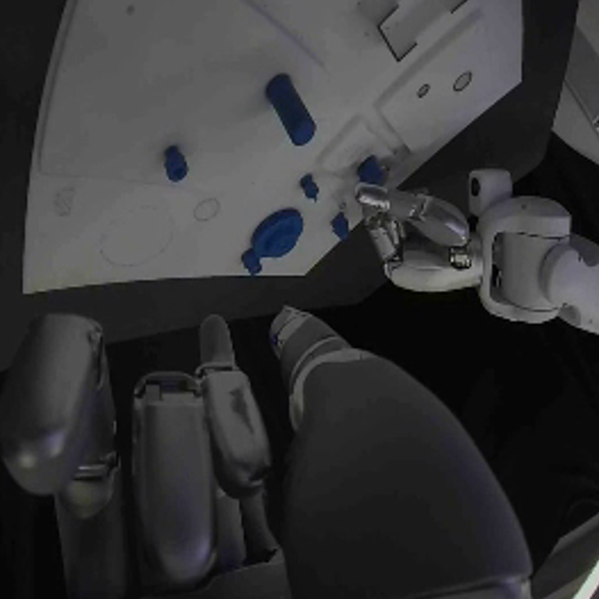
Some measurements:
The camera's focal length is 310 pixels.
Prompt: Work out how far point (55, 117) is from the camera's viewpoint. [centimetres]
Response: Its depth is about 11.5 centimetres.

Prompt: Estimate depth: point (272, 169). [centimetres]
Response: I'd say 26.3 centimetres.

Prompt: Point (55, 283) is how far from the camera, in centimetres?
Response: 20.9 centimetres, roughly.

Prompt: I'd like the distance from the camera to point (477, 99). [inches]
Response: Depth: 11.4 inches.

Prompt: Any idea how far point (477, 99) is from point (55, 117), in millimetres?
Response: They're about 372 millimetres apart.

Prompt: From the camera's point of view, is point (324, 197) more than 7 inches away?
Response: yes

